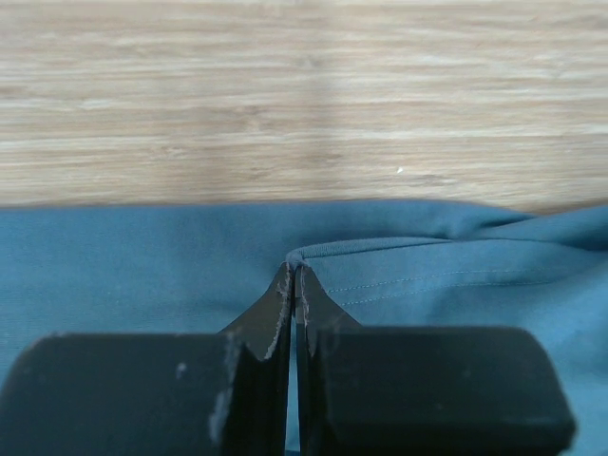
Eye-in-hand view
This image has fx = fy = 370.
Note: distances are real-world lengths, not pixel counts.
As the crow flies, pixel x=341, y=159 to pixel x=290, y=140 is 0.025m.
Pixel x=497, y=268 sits 0.178m from the camera.
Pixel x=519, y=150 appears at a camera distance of 0.180m.
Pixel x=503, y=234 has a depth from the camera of 0.177m.
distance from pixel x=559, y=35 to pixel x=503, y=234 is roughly 0.100m
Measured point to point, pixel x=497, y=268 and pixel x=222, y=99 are 0.151m apart.
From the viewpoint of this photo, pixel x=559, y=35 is 0.178m away.
